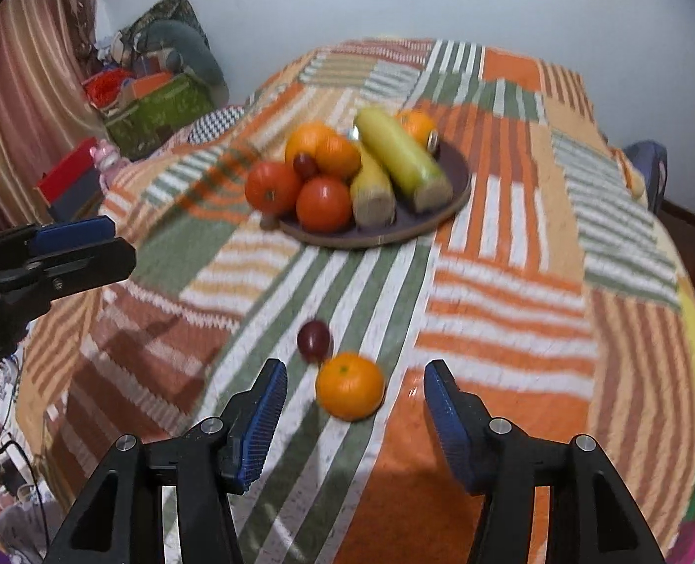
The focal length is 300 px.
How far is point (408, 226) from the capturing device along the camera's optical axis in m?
0.220

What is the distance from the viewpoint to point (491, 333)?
160 mm

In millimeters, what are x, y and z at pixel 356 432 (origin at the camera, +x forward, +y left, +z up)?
(138, -4, -74)

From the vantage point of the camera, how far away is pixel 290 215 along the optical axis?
0.831ft

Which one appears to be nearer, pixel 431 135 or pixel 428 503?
pixel 428 503

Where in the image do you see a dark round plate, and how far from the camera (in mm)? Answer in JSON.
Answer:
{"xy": [459, 197], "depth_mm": 228}

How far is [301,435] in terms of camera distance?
0.139m

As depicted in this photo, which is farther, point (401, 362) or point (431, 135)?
point (431, 135)

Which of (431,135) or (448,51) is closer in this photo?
(431,135)

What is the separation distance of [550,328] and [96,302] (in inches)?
15.19

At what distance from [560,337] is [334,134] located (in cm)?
23.9

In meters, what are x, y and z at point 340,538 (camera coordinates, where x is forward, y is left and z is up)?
(0.096, 0.004, -0.109)

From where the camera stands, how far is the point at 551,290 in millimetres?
179

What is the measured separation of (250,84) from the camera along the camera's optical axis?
1.283 metres

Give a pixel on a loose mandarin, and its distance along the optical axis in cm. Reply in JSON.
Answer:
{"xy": [350, 386], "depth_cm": 13.5}

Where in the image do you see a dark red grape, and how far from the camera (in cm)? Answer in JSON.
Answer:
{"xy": [312, 339], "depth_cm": 16.9}

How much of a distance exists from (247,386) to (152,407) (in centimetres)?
7.1

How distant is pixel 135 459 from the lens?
0.054 m

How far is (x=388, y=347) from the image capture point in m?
0.170

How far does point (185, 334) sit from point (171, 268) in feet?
0.292
